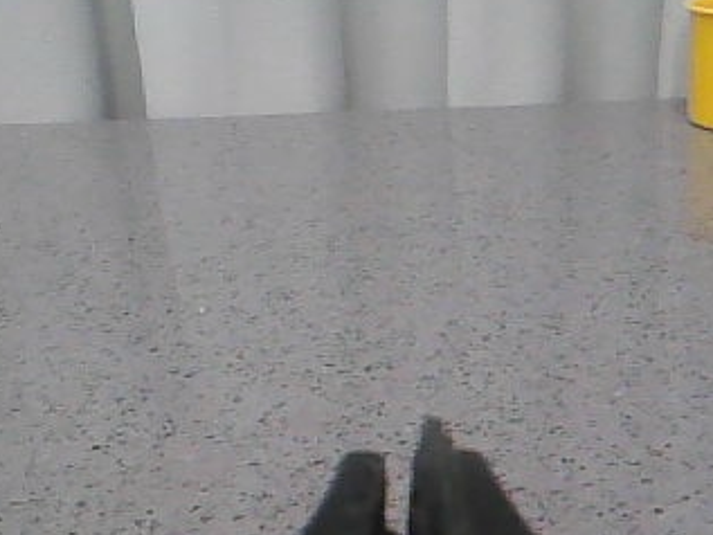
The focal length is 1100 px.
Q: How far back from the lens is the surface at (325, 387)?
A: The camera is 35.4 cm from the surface at (325, 387).
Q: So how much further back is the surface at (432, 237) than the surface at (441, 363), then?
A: Depth difference is 11.8 cm.
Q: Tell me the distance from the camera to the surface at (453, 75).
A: Maybe 71.2 cm.
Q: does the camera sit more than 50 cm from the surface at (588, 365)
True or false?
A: False.
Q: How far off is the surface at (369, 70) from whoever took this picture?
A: I'd estimate 72.4 cm.
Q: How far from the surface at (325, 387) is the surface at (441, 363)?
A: Somewhere around 4.0 cm.
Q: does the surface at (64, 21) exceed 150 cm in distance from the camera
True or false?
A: False.
